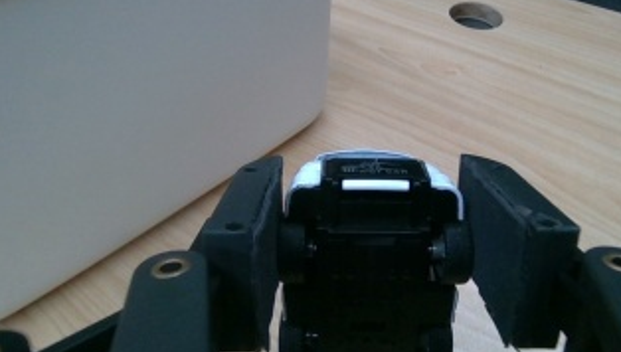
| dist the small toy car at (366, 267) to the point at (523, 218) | 3.2 cm |
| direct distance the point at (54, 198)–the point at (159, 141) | 4.7 cm |
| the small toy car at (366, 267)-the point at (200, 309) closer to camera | The point at (200, 309) |
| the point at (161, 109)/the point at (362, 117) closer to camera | The point at (161, 109) |
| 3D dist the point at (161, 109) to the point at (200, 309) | 14.7 cm |
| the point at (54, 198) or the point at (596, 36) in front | The point at (54, 198) |
